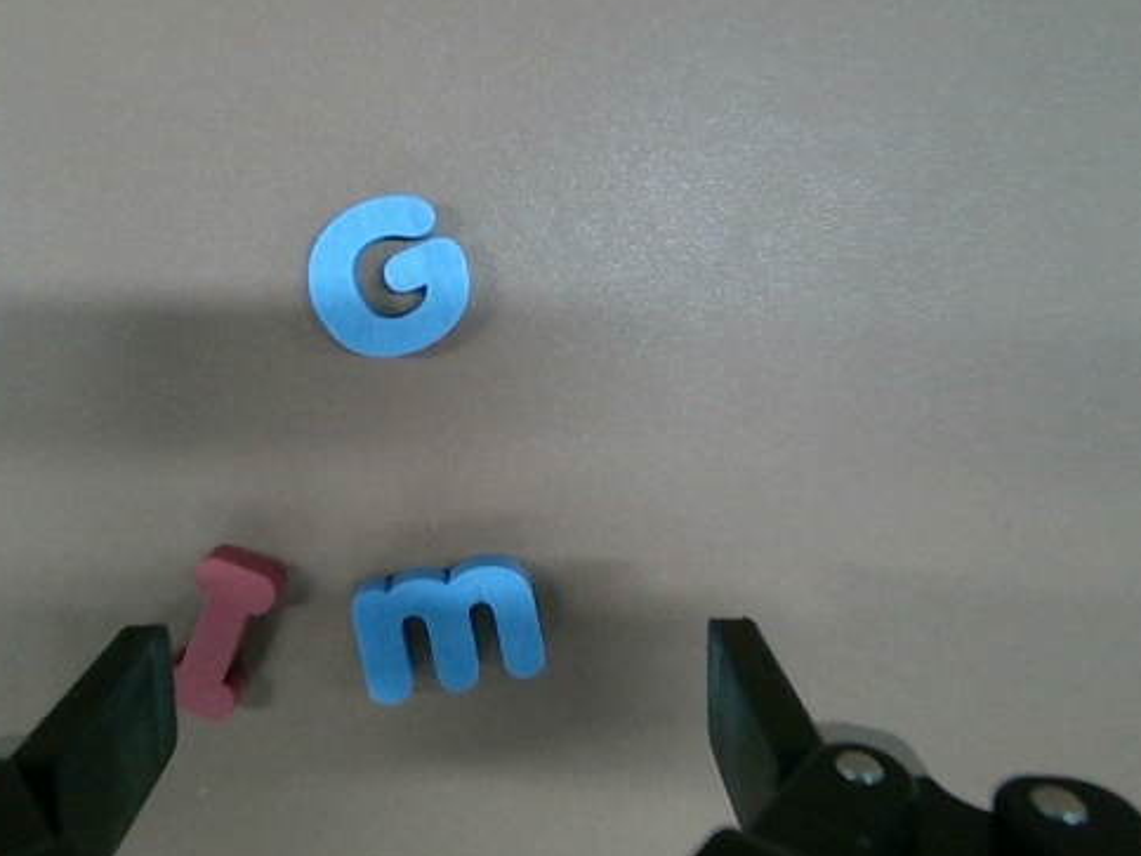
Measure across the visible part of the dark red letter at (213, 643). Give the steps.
Physical size ≈ 3.3 cm
Opposite edges: (186, 710), (251, 552)
Size in pixels = sqrt((251 - 186)^2 + (710 - 552)^2) = 171 px
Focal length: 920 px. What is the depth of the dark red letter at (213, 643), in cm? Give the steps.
Distance from the camera = focal length * physical size / size in pixels = 920 * 3.3 / 171 = 17.8 cm
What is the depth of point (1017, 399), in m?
0.190
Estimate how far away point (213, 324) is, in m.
0.188
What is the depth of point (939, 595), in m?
0.190
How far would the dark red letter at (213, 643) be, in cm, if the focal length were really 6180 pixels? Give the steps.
Distance from the camera = focal length * physical size / size in pixels = 6180 * 3.3 / 171 = 119.3 cm
